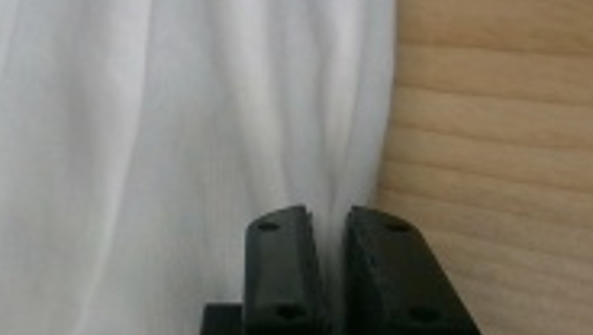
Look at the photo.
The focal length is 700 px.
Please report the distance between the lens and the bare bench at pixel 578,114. ~0.141 metres.
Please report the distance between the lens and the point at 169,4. ~0.132 metres.
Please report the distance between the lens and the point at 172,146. ~0.113 metres.
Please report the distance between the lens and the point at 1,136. ~0.116 metres.
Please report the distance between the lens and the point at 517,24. ~0.149 metres.
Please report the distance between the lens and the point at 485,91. ~0.143 metres.
